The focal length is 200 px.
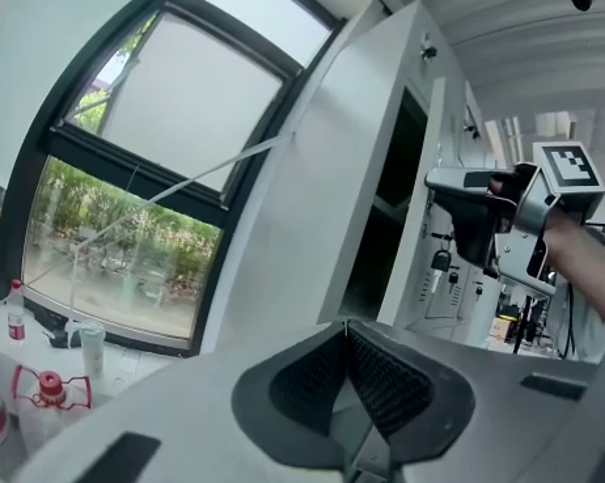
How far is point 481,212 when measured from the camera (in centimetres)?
16.2

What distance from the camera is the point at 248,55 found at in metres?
0.775

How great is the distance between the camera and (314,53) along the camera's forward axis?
34.08 inches

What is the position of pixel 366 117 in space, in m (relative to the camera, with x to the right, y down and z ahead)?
(0.103, -0.215, 0.290)

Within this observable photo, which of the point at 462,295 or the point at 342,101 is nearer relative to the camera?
the point at 342,101

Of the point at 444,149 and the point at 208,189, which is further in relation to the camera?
the point at 208,189

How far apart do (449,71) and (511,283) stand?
66.6cm

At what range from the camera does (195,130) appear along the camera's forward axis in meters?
0.757

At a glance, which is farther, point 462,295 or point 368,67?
point 462,295

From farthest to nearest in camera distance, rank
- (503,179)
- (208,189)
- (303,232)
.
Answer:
(208,189) > (303,232) > (503,179)

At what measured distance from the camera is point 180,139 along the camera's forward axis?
0.735 metres

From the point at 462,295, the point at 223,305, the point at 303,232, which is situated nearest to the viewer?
the point at 303,232

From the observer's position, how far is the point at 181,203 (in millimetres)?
749

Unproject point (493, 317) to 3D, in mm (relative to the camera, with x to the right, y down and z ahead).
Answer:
(1130, 504, 840)

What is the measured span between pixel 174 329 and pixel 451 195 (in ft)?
3.622

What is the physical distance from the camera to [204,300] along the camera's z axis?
805mm

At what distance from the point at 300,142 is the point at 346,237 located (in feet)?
1.311

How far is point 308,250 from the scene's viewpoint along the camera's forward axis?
0.995 feet

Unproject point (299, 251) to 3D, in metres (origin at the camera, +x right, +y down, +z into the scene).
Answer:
(-0.006, 0.017, 0.325)

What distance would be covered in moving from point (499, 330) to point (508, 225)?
4.847 m

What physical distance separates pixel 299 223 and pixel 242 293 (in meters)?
0.256

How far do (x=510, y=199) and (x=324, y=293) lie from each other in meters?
0.232

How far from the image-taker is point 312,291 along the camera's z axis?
0.869 ft
